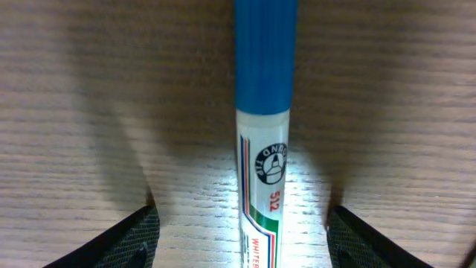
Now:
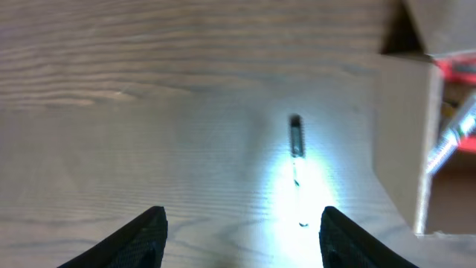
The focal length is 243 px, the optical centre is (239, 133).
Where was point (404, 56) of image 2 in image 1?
out of view
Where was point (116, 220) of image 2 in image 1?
out of view
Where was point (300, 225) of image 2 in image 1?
out of view
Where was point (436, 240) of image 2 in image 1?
out of view
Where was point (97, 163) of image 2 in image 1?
out of view
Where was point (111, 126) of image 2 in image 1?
out of view
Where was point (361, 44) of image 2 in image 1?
out of view
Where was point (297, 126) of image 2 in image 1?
out of view
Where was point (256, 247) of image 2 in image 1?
out of view
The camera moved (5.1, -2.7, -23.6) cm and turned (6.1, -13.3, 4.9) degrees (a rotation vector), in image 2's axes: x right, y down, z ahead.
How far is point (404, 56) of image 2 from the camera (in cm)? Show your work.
Same point in image 1: out of view, so can't triangulate
Depth ≈ 20.3 cm
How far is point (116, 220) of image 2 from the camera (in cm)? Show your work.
Same point in image 1: out of view, so can't triangulate
Depth ≈ 38.4 cm
